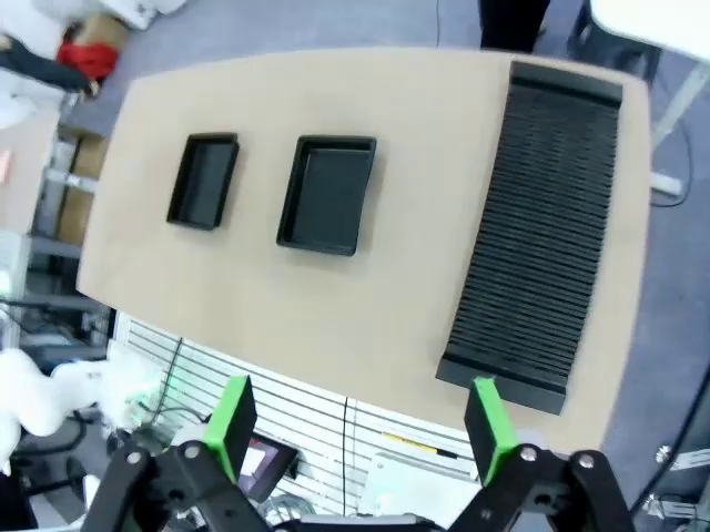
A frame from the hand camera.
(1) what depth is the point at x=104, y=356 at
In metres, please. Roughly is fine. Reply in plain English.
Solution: Seen from the camera, the point at x=104, y=356 lies at a depth of 1.90 m.
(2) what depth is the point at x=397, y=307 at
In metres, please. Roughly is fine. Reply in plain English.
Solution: Seen from the camera, the point at x=397, y=307 lies at a depth of 0.59 m.
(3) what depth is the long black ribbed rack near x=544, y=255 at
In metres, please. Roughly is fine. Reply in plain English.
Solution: Seen from the camera, the long black ribbed rack near x=544, y=255 lies at a depth of 0.50 m.
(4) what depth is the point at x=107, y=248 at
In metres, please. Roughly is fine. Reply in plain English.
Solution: Seen from the camera, the point at x=107, y=248 lies at a depth of 0.85 m.
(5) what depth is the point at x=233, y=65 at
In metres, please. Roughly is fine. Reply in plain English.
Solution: Seen from the camera, the point at x=233, y=65 lies at a depth of 0.75 m.
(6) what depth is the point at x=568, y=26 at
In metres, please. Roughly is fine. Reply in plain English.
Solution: Seen from the camera, the point at x=568, y=26 lies at a depth of 1.32 m.
